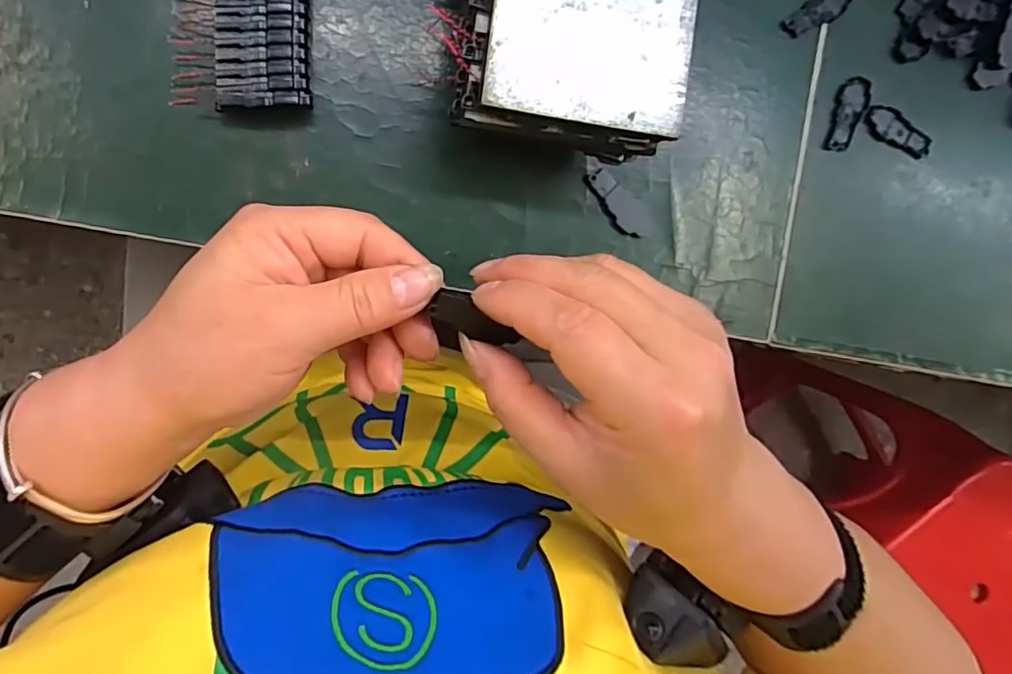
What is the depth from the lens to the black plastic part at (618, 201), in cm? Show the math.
Edge pixels: (595, 165), (642, 238)
True size across the line of sight: about 4.2 cm
Size in pixels = sqrt((642 - 595)^2 + (238 - 165)^2) = 87 px
Focal length: about 580 px
Distance from the camera = focal length * true size / size in pixels = 580 * 4.2 / 87 = 28.0 cm
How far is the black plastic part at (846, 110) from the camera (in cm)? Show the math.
Edge pixels: (858, 76), (839, 151)
True size across the line of sight: about 4.0 cm
Size in pixels = sqrt((858 - 839)^2 + (151 - 76)^2) = 77 px
Distance from the camera = focal length * true size / size in pixels = 580 * 4.0 / 77 = 30.1 cm
